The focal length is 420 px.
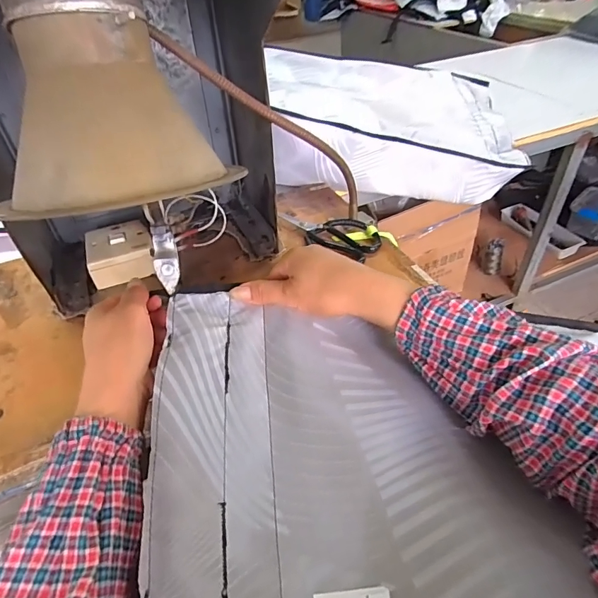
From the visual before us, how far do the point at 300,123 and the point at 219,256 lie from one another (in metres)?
0.247

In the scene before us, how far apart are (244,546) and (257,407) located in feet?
0.297

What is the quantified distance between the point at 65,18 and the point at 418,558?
1.412 ft

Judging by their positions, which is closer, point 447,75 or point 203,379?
point 203,379

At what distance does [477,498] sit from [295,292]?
20.5cm

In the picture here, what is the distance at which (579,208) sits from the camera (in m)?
1.511

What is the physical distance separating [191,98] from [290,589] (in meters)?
0.607

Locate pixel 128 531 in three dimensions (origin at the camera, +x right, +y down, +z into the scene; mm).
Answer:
(-110, 150, 269)

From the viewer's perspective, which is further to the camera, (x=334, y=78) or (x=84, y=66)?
(x=334, y=78)

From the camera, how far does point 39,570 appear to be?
226 mm

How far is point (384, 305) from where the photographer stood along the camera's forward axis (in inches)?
13.13

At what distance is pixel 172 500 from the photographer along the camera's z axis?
27.0 centimetres

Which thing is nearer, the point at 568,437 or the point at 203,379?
the point at 568,437

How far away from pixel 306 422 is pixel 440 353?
11.1cm

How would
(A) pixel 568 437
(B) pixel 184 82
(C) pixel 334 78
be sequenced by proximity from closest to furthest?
(A) pixel 568 437, (B) pixel 184 82, (C) pixel 334 78

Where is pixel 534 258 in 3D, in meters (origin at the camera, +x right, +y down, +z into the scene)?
(0.730, -0.126, 1.292)

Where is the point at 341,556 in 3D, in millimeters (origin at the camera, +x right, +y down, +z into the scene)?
(25, 148, 240)

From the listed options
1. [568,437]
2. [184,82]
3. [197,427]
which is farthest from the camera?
[184,82]

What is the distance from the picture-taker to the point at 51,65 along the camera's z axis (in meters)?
0.312

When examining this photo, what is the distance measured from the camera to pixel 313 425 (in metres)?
0.297

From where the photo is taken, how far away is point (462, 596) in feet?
0.761

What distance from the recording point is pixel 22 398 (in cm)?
43.9

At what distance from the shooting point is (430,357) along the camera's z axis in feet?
1.037
